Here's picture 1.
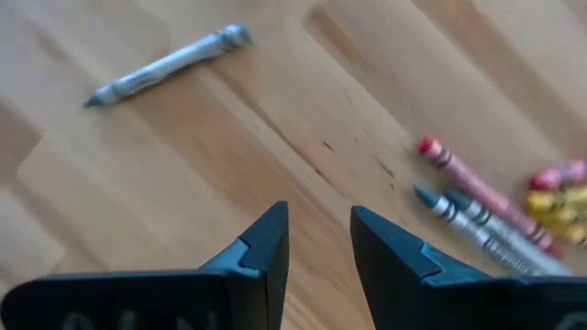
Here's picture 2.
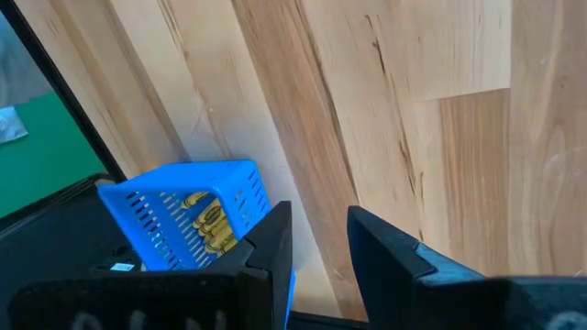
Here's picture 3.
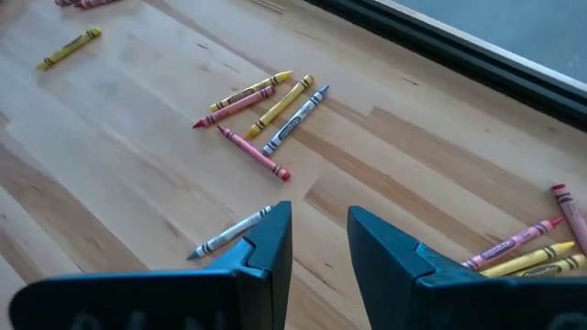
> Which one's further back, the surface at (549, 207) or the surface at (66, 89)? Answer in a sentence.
Between the surface at (549, 207) and the surface at (66, 89), the one lying at greater depth is the surface at (66, 89).
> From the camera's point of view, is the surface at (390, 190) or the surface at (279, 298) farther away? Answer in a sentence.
Of the surface at (279, 298) and the surface at (390, 190), the more remote from the camera is the surface at (390, 190).
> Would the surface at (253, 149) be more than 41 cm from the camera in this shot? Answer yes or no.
no
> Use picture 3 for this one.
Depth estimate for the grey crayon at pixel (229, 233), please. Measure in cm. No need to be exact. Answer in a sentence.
The estimated depth of the grey crayon at pixel (229, 233) from the camera is 27 cm.
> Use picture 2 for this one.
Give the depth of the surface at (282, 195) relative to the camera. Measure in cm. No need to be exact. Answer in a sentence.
Measured from the camera, the surface at (282, 195) is 23 cm away.
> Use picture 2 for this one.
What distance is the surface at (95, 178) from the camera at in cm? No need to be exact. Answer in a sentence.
The estimated depth of the surface at (95, 178) from the camera is 182 cm.
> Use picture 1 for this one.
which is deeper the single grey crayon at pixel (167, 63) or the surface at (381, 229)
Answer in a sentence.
From the camera's viewpoint, the farther of the single grey crayon at pixel (167, 63) and the surface at (381, 229) is the single grey crayon at pixel (167, 63).
